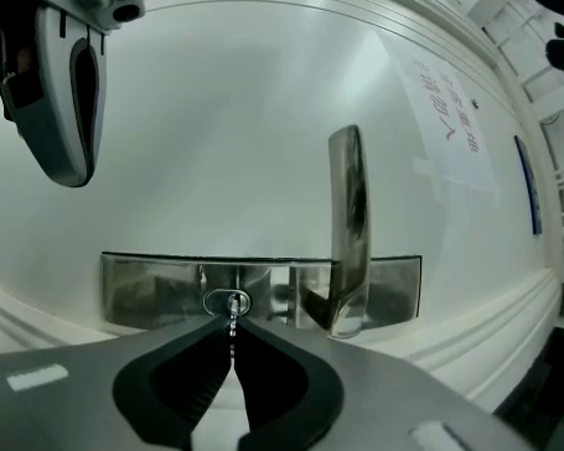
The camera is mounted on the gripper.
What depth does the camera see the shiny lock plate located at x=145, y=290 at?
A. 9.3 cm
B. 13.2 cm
B
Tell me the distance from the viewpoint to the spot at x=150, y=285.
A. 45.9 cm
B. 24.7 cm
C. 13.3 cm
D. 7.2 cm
C
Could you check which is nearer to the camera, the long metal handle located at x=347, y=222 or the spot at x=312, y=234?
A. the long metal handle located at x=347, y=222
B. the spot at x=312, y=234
A
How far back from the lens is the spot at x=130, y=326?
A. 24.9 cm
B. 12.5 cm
B
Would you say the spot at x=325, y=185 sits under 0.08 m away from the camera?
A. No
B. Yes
A
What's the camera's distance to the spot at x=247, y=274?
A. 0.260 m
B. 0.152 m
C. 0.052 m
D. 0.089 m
B
